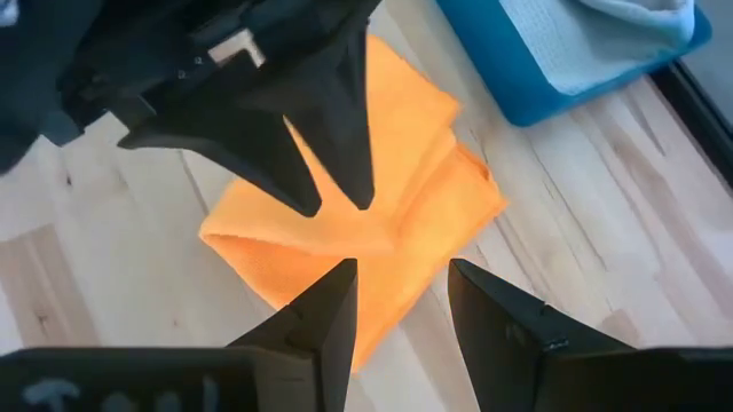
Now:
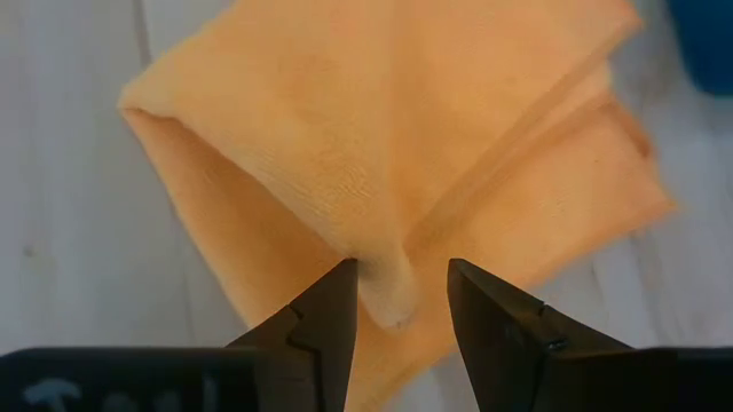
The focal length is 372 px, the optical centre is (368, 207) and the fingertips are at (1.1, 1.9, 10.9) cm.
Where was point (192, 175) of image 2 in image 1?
[252, 263]
